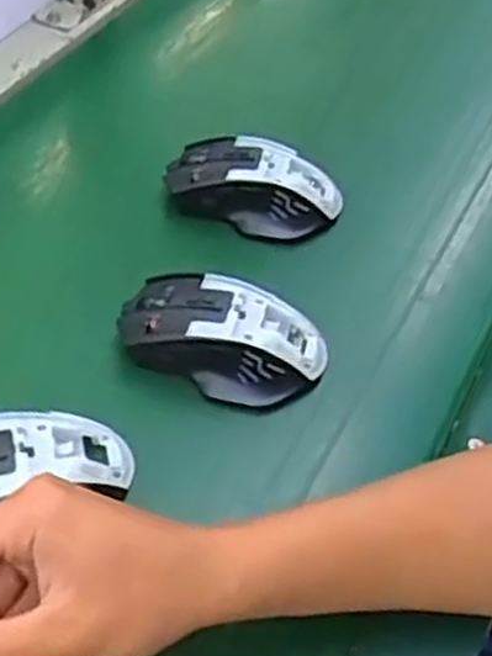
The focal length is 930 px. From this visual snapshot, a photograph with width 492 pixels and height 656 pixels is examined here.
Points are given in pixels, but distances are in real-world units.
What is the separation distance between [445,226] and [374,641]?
299 mm

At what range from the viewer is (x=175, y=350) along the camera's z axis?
1.667 ft

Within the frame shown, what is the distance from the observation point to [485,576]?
41.9cm

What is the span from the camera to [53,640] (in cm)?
34.3

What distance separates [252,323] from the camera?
1.677ft

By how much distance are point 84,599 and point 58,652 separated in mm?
21

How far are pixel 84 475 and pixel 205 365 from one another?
0.097m

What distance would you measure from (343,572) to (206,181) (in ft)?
0.925

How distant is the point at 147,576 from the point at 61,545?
36mm

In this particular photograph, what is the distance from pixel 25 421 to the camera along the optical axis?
0.454 metres

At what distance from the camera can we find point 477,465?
1.415ft

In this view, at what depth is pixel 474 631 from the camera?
45.1 centimetres

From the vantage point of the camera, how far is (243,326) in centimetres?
50.8

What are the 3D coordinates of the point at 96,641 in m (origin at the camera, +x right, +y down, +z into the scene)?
(-0.057, 0.119, 0.351)

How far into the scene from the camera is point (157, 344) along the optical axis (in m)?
0.507

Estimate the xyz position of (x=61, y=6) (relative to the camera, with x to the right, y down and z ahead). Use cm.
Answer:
(-15.7, -27.3, 77.3)

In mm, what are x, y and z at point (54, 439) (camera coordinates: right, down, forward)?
(-95, 55, 455)

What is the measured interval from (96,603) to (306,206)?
32.7 centimetres
